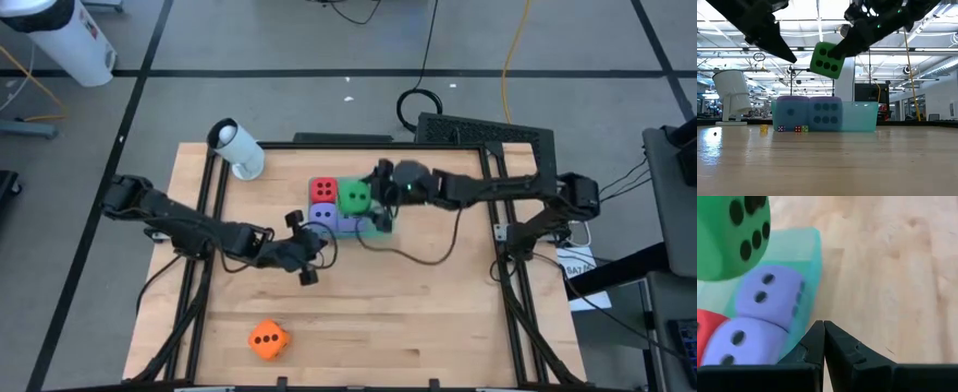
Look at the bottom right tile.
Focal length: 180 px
From the camera's perspective on the wrist, up or down to point at the teal tray located at (795, 248)?
A. up
B. down
A
What's the remaining forward stroke to the teal tray located at (795, 248)?
A. 232 mm
B. 497 mm
C. 339 mm
A
In the left-right direction, how far is the teal tray located at (795, 248) from the fingers?
A. left by 32 mm
B. right by 32 mm
A
